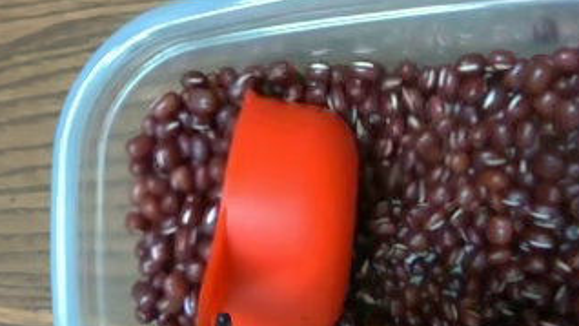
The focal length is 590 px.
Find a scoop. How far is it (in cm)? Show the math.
Location: (283, 244)
Opposite edges: (219, 215), (350, 242)
Size in pixels = √((350 − 219)² + (242 − 215)²) = 134 px
True size ≈ 3.1 cm
Distance = focal length × true size / size in pixels = 590 × 3.1 / 134 = 13.6 cm
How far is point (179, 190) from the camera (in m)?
0.160
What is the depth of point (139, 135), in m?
0.163
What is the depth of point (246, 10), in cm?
13.0
